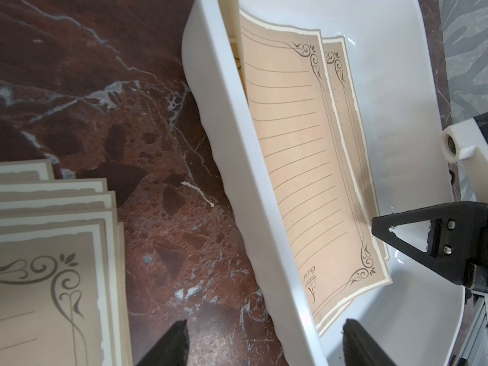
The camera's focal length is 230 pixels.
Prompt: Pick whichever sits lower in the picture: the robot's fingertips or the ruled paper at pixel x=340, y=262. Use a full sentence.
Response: The robot's fingertips are lower in the picture.

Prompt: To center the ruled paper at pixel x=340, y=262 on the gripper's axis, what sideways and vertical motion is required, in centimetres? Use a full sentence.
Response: To center the ruled paper at pixel x=340, y=262 on the tool axis, the gripper moves 7.9 cm right and 7.8 cm down.

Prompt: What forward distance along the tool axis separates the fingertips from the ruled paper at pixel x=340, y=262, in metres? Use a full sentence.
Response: Projected onto the approach axis, the distance from the fingertips to the ruled paper at pixel x=340, y=262 comes to 0.129 m.

